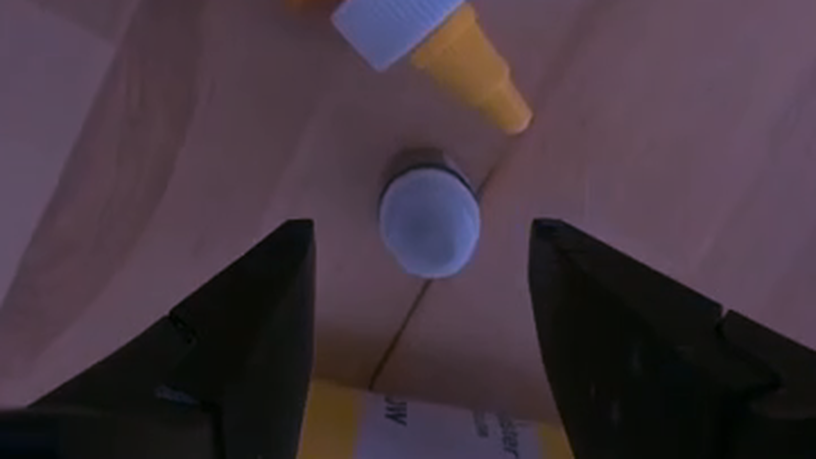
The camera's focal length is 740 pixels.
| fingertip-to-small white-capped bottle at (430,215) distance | 1.3 centimetres |
